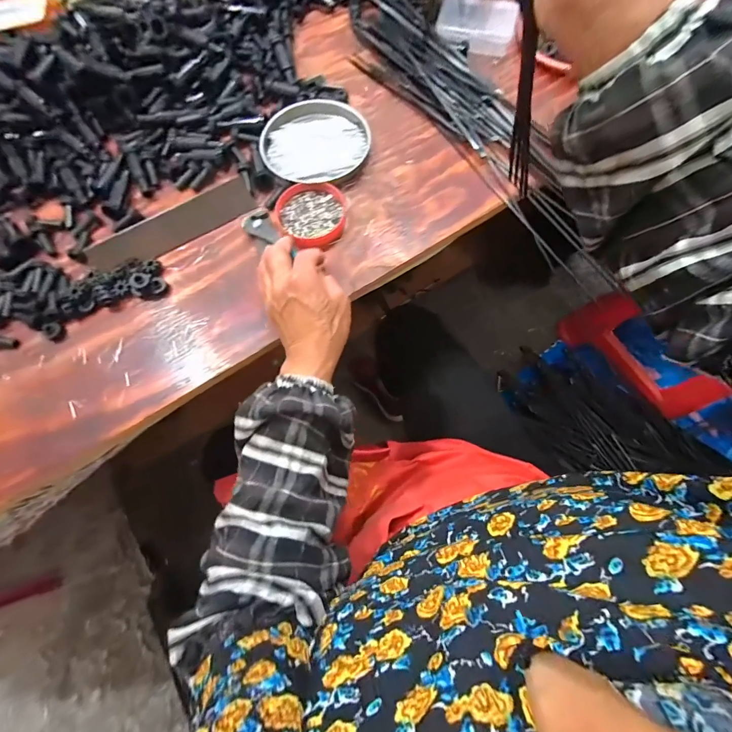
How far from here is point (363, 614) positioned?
223 millimetres

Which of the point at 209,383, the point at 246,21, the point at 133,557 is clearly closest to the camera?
the point at 209,383

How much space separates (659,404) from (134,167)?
1265 millimetres

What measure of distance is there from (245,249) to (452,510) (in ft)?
1.197

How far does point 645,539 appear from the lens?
18.4cm

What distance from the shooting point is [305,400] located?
297 millimetres

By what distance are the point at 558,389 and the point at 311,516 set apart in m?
0.946

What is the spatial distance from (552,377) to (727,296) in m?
0.889

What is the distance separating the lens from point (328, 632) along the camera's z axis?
21.7cm

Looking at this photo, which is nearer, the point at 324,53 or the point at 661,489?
the point at 661,489

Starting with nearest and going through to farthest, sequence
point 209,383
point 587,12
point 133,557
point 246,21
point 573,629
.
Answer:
point 573,629 → point 587,12 → point 209,383 → point 246,21 → point 133,557

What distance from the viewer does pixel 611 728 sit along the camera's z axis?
135mm

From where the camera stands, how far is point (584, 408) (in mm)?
1004

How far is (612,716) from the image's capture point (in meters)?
0.138

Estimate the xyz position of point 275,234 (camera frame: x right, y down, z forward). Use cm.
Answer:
(-10.5, -15.2, 41.9)

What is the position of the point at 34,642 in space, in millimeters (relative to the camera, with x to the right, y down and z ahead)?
(-612, 510, 669)

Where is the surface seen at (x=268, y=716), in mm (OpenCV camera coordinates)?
(-50, 178, 184)

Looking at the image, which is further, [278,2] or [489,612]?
[278,2]

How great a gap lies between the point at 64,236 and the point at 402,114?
0.456m

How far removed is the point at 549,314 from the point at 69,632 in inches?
57.82

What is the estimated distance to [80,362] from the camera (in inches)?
15.37

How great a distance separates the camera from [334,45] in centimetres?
53.6

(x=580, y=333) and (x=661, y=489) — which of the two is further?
(x=580, y=333)
